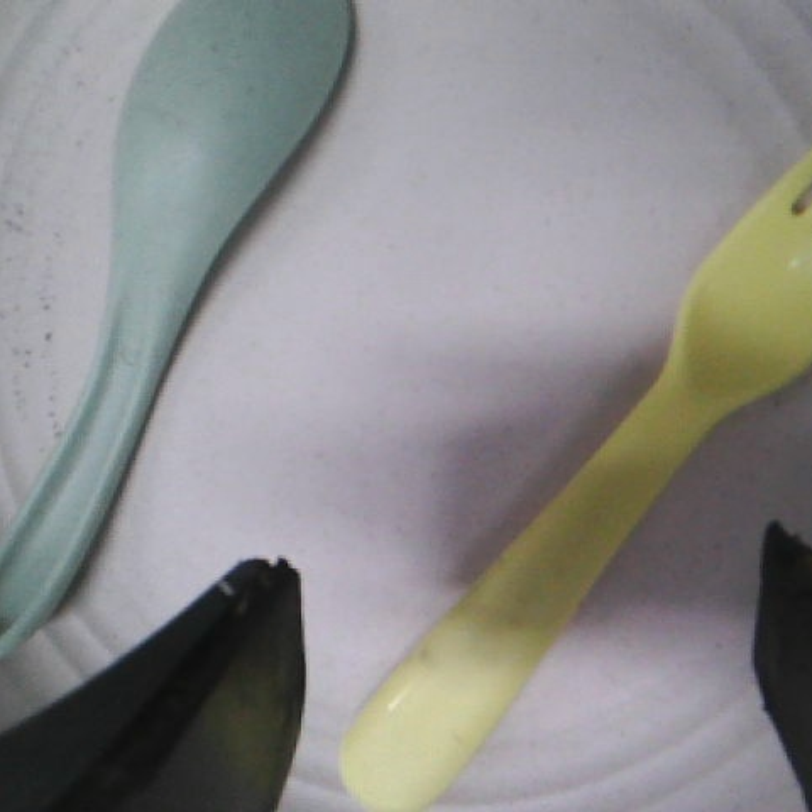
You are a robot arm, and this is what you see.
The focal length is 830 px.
Question: Are the jaws nearer the plate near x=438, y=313 or the spoon near x=235, y=76?
[1] the plate
[2] the spoon
Answer: 1

Question: Figure out the three-component gripper-frame offset to the small pale yellow plastic fork.
[1] left by 43 mm, up by 39 mm, forward by 39 mm
[2] right by 43 mm, up by 39 mm, forward by 39 mm
[3] left by 43 mm, down by 39 mm, forward by 39 mm
[4] right by 43 mm, down by 39 mm, forward by 39 mm
Answer: 2

